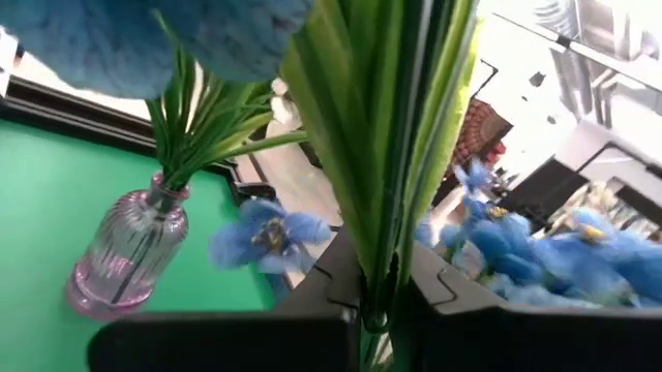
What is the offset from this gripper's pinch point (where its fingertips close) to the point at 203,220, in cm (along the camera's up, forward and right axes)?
(-3.1, 33.0, -17.8)

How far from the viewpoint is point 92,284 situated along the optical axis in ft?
0.85

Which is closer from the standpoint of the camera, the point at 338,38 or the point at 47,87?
the point at 338,38

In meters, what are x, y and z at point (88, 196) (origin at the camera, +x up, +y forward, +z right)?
(-0.015, 0.354, -0.259)

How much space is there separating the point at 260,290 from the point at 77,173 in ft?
0.81

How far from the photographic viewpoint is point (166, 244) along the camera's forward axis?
26.1cm

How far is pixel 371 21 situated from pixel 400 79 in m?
0.01

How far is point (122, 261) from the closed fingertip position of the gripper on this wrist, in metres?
0.23

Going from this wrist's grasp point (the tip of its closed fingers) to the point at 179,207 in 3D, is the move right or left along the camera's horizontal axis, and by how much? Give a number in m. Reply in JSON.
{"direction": "left", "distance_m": 0.130}

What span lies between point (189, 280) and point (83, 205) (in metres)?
0.13

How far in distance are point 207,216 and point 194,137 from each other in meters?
0.26

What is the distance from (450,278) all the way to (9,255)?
13.65 inches

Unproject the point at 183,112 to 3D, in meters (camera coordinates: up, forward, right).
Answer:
(0.044, 0.206, -0.091)

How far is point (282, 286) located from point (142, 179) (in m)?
0.23

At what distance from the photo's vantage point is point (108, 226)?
246 mm

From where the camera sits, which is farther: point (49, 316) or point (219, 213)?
point (219, 213)

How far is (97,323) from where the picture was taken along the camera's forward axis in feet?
0.88

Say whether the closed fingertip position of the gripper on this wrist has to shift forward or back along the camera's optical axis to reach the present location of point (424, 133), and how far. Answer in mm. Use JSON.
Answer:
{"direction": "back", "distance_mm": 41}

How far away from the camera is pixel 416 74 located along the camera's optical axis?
0.205ft

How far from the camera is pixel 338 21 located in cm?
6.3

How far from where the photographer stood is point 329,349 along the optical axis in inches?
1.36

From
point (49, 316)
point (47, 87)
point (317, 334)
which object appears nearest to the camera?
point (317, 334)

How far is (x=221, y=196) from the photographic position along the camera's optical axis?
1.655 feet

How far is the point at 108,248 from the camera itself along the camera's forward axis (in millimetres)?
249

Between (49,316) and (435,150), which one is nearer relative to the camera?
(435,150)

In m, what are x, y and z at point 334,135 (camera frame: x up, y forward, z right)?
(0.010, 0.070, 0.001)

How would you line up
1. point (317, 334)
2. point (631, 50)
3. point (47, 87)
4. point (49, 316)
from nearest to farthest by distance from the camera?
point (317, 334) < point (49, 316) < point (47, 87) < point (631, 50)
